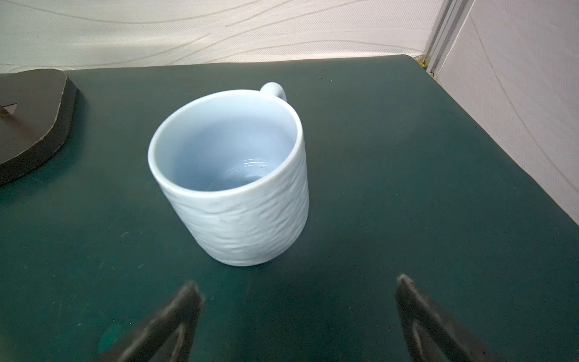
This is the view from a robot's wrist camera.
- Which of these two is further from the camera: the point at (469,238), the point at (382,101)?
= point at (382,101)
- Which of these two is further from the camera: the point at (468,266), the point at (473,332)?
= point at (468,266)
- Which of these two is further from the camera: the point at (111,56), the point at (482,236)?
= point at (111,56)
